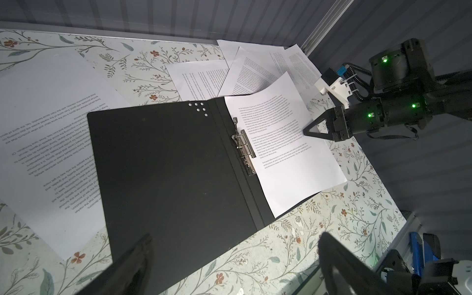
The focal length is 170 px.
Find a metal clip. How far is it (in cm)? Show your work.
Location: (240, 137)
Opposite edges: (234, 123), (255, 173)
Apparent size = sqrt((255 - 234)**2 + (173 - 123)**2) = 54 px
True size ~ 12.8 cm
Depth = focal length * true size / apparent size = 170 * 12.8 / 54 = 40.3 cm
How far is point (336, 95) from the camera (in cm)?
35.5
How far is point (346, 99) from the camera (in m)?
0.36
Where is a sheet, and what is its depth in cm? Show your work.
Location: (53, 88)
Opposite edges: (64, 53), (64, 259)
Apparent size = 259 - 53 = 206 px
True size ~ 34.7 cm
Depth = focal length * true size / apparent size = 170 * 34.7 / 206 = 28.6 cm
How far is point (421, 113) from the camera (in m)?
0.28
